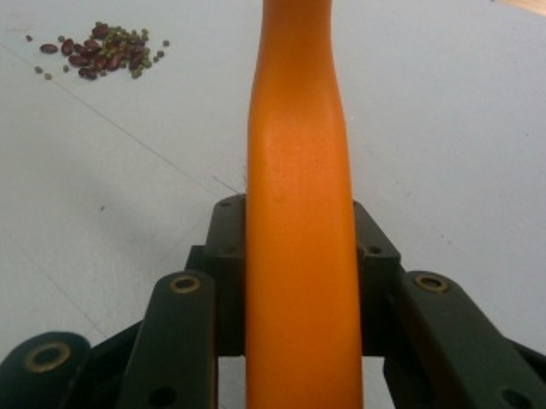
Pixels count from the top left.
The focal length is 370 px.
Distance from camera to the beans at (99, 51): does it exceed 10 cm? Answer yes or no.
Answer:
Yes.
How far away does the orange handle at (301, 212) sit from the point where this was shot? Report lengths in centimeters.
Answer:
7.9
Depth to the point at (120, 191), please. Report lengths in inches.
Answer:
8.3
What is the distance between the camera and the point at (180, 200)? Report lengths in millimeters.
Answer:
210
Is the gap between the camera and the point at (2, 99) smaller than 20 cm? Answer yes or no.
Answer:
No.
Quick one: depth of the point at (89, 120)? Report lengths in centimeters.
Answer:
24.0
